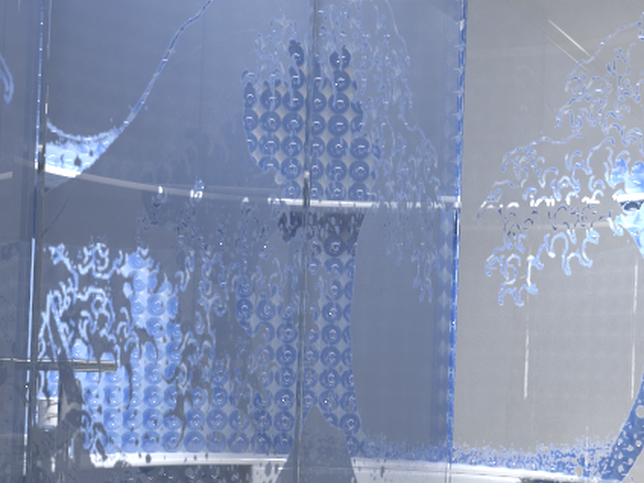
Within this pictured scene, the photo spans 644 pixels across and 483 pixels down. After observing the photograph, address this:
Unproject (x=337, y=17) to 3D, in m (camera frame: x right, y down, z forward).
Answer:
(0.04, -0.60, 3.67)

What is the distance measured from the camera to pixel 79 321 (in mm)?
2659

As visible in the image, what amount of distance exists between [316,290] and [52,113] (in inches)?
44.7

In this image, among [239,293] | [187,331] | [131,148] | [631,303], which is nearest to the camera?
[131,148]

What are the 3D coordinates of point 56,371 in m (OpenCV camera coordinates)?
(-0.51, 0.25, 2.59)

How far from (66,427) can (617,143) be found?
2.23m

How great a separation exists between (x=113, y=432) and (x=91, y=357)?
17cm

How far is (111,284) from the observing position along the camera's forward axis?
2.76 metres

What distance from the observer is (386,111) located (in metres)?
3.97

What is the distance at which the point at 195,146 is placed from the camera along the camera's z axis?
10.0 feet

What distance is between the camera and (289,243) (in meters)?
3.46

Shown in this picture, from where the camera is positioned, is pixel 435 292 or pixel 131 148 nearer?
pixel 131 148

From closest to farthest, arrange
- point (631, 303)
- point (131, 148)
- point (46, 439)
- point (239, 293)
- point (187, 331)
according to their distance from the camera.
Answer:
point (46, 439)
point (131, 148)
point (187, 331)
point (239, 293)
point (631, 303)

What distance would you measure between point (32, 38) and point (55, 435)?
75 cm

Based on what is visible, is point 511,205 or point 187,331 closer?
point 187,331

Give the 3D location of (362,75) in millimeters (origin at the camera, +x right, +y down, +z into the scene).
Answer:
(114, -464, 3814)

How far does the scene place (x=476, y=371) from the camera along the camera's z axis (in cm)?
434

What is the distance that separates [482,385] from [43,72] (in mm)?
2172

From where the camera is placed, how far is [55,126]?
2601mm

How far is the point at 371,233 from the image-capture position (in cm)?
387

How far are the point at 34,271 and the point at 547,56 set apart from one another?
227cm

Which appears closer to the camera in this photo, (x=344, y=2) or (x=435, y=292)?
(x=344, y=2)

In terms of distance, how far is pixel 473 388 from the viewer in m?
4.33
